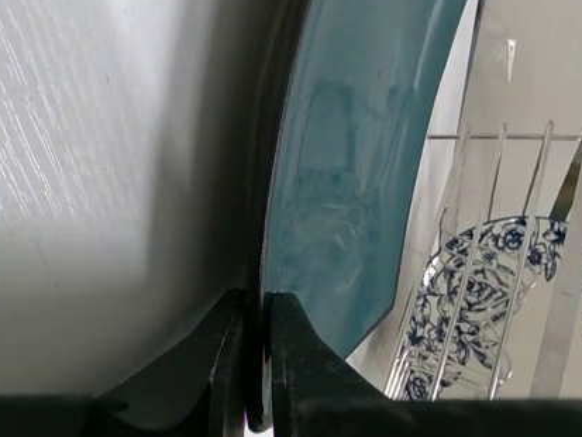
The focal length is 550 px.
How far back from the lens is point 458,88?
50.2 cm

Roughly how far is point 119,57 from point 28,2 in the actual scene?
2.0 cm

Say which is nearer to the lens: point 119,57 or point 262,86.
point 119,57

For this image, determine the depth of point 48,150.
8.4 cm

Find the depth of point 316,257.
18.0 cm

